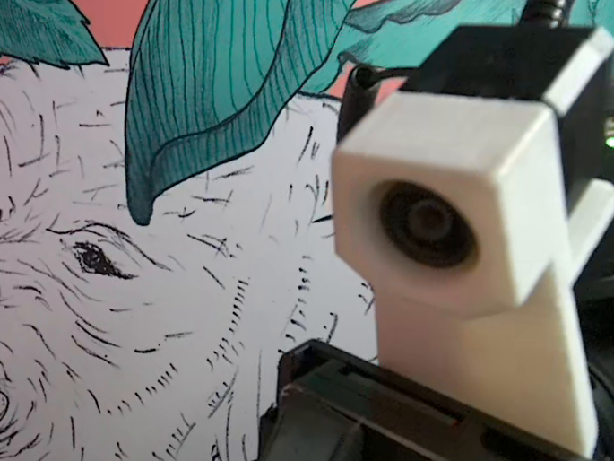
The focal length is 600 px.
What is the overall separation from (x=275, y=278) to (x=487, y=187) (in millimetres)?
472

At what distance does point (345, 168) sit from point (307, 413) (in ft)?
0.210

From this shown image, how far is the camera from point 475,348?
0.492 feet

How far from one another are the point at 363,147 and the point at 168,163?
17.82 inches

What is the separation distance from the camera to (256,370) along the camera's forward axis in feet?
1.902

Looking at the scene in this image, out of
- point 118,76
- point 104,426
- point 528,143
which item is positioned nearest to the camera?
point 528,143

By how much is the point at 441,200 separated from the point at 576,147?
24 mm

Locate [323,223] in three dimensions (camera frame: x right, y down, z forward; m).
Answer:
(0.009, -0.004, 0.570)

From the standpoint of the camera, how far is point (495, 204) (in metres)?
0.106

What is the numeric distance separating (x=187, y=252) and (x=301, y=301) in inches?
4.57

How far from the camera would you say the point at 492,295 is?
4.50 inches

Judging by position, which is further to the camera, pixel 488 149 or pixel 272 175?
pixel 272 175

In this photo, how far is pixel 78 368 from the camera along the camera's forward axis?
556mm

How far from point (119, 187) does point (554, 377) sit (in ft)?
1.523

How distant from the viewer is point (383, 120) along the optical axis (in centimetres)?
11.5

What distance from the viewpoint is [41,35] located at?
1.693 feet

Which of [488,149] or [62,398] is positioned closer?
[488,149]

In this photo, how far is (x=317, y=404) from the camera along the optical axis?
153 mm

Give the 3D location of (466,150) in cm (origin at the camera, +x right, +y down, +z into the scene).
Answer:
(2.4, -1.2, 10.7)

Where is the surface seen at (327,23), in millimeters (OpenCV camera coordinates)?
(11, -163, 547)

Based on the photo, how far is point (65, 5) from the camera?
1.691ft

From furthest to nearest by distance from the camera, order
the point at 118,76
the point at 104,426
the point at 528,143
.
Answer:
the point at 104,426, the point at 118,76, the point at 528,143

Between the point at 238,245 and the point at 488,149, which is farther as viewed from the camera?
the point at 238,245
